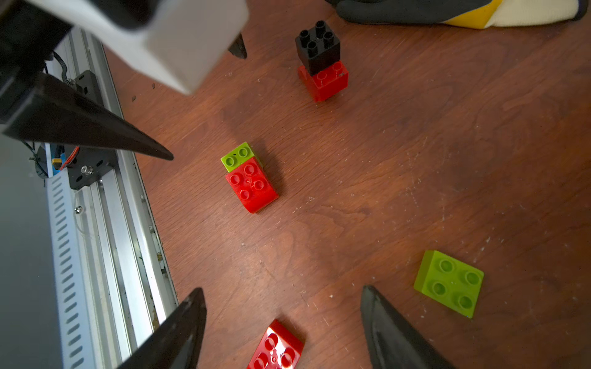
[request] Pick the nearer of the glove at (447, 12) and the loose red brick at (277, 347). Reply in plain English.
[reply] Of the glove at (447, 12) and the loose red brick at (277, 347), nearest the camera position is the loose red brick.
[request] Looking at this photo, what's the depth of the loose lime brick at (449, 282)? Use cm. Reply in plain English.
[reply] From the viewpoint of this photo, the loose lime brick at (449, 282) is 14.8 centimetres away.
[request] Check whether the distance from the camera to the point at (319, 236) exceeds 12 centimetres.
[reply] yes
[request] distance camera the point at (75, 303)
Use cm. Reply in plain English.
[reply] The point at (75, 303) sits 23.2 centimetres from the camera.
